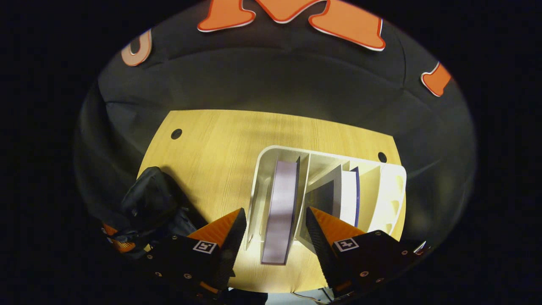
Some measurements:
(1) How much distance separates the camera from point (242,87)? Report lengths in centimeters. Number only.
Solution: 34.3
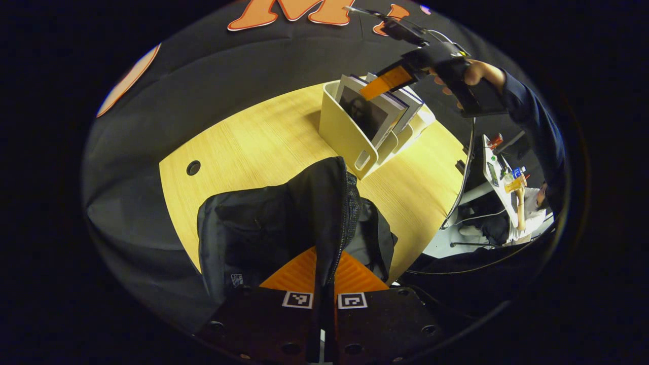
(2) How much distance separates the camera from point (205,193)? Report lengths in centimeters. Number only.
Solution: 35.5
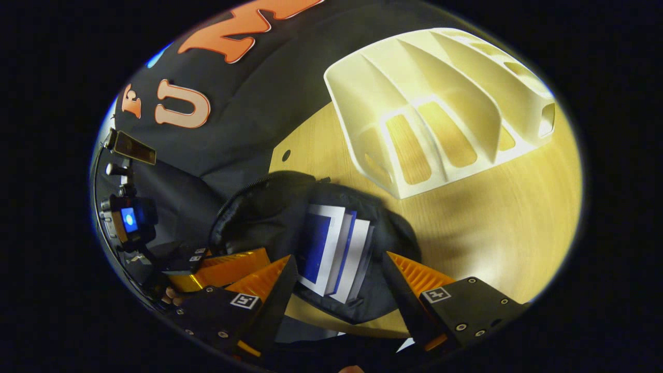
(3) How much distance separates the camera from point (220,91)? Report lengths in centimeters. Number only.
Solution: 35.5
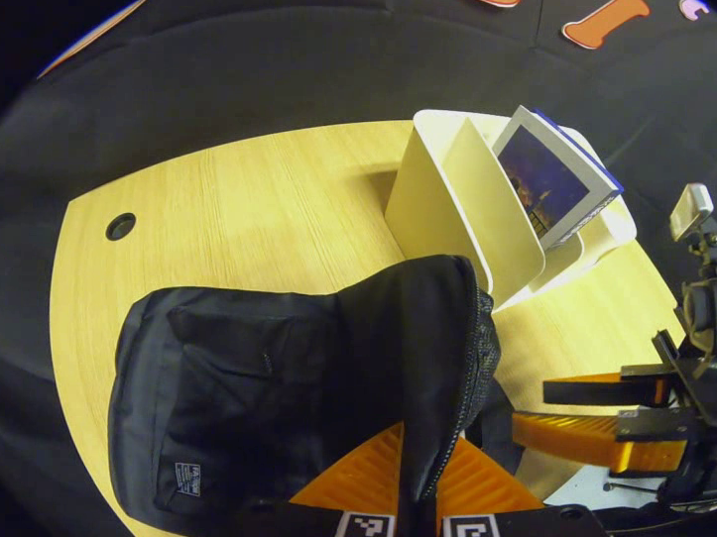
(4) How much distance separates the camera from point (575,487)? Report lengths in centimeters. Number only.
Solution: 103.7
